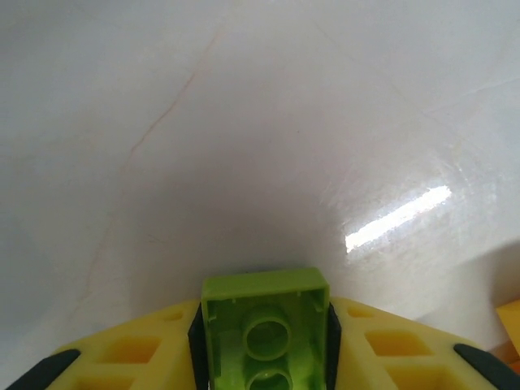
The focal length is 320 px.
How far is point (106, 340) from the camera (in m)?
0.066
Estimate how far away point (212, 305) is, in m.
0.078
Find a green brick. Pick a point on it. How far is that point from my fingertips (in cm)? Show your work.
Where the fingertips would meet: pixel (265, 313), depth ≈ 9.4 cm
Green brick: pixel (264, 317), depth ≈ 7.7 cm
Forward = object depth - fingertip depth = 7.7 - 9.4 = -1.7 cm
Right of the fingertips ≈ -0.1 cm
Down from the fingertips ≈ -0.5 cm
Distance = sqrt(forward^2 + right^2 + down^2) = sqrt((-1.7)^2 + (-0.1)^2 + (-0.5)^2) = 1.8 cm
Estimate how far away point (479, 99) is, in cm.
8.5
